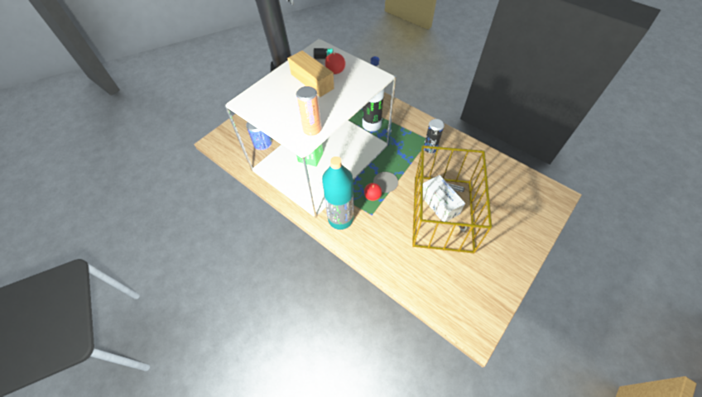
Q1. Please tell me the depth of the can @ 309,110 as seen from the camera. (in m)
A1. 0.89m

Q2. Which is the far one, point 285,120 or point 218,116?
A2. point 218,116

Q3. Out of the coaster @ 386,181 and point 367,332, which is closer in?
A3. the coaster @ 386,181

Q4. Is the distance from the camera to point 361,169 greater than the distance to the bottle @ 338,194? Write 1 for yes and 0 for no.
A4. 1

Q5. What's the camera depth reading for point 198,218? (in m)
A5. 2.15m

